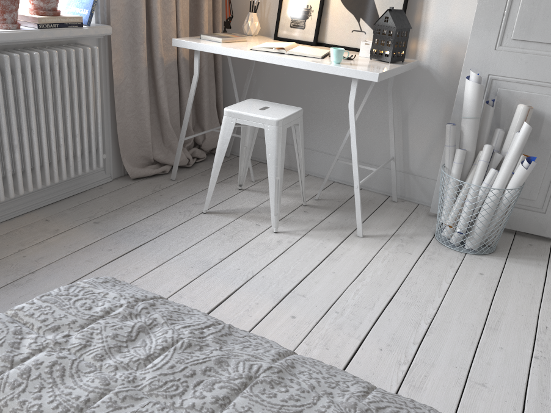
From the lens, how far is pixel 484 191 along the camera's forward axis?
8.25 ft

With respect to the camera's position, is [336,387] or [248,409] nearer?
[248,409]

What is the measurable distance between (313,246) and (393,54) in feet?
3.25

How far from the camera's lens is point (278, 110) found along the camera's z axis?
2.58 meters

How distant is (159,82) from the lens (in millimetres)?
2883

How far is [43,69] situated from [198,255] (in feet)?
3.39

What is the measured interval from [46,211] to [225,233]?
858mm

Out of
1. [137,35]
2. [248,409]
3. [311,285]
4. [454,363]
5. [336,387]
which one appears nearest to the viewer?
[248,409]

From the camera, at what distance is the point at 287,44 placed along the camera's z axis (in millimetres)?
2673

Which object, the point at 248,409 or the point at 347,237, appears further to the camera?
the point at 347,237

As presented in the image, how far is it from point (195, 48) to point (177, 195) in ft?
2.49

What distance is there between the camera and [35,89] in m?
2.33

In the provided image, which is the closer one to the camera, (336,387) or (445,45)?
(336,387)

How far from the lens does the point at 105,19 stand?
105 inches

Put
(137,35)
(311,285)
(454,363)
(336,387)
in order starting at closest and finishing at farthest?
(336,387) < (454,363) < (311,285) < (137,35)

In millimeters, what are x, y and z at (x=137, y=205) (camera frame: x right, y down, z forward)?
(-690, -3, 2708)

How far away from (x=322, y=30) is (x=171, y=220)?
133cm

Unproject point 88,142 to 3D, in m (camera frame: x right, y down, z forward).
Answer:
(-0.93, -0.32, 2.67)

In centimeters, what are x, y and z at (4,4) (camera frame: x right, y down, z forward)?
(-107, -80, 214)

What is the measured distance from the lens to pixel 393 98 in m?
2.98

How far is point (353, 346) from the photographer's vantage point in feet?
5.98

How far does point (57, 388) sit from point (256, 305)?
1.30m

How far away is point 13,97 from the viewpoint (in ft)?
7.21
